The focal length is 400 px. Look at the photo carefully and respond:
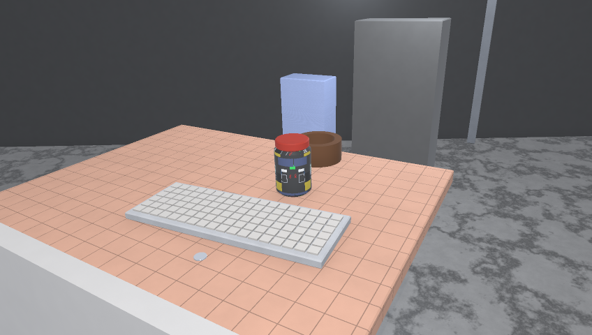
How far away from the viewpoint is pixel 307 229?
60.1 centimetres

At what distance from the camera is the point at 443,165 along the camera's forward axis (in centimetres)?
273.1

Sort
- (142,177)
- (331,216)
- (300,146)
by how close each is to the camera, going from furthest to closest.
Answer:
(142,177) → (300,146) → (331,216)

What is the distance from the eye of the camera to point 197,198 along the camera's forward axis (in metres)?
0.703

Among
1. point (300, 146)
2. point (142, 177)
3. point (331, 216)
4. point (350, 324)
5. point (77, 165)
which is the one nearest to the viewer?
point (350, 324)

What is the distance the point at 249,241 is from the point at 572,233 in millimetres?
1957

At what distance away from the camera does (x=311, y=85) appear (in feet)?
7.131

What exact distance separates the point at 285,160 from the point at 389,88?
1.383 m

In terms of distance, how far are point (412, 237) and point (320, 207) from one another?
16.8 cm

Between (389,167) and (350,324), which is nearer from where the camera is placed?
(350,324)

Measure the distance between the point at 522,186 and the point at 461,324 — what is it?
1325 millimetres

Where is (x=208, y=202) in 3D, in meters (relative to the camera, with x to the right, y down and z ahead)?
(-0.152, 0.061, 0.688)

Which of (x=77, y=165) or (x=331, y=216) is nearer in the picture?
(x=331, y=216)

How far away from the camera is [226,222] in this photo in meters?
0.623

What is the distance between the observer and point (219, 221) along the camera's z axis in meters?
0.628

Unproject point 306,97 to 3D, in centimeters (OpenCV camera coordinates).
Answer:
(6.0, -39.2, 221.4)

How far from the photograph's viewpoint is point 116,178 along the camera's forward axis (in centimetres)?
83.8

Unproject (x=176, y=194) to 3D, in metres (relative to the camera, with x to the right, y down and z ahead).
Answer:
(-0.216, 0.049, 0.721)

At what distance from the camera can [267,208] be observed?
663 mm

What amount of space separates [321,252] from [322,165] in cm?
33.1

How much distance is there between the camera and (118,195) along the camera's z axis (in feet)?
2.500

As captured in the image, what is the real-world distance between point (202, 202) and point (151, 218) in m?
0.089

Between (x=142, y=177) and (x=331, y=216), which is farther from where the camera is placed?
(x=142, y=177)
